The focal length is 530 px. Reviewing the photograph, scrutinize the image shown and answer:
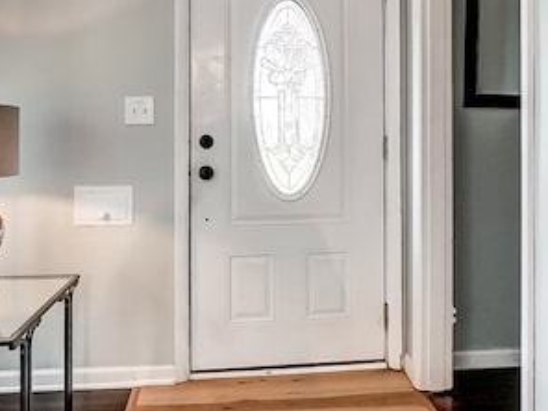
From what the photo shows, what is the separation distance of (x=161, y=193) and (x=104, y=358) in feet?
2.46

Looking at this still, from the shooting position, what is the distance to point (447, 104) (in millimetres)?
2156

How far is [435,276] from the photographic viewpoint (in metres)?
2.24

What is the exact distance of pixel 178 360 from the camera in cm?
239

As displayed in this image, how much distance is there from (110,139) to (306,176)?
875mm

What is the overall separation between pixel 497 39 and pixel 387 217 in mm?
947

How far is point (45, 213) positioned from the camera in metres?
2.28

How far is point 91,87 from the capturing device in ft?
7.34

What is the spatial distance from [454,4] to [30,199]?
6.65ft

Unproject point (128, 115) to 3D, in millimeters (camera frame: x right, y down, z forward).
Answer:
(-628, -396, 2270)

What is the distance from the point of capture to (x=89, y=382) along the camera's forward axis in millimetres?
2370

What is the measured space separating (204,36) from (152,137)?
50cm

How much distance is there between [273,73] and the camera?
7.59 feet

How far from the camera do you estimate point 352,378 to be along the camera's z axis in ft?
7.95

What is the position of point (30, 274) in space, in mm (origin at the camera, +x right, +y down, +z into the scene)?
(-1025, 282, 2298)

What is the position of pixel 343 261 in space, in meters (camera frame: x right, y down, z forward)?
(0.32, 0.25, 2.44)

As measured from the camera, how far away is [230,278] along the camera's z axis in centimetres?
240

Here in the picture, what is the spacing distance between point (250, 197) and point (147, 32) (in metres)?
0.85
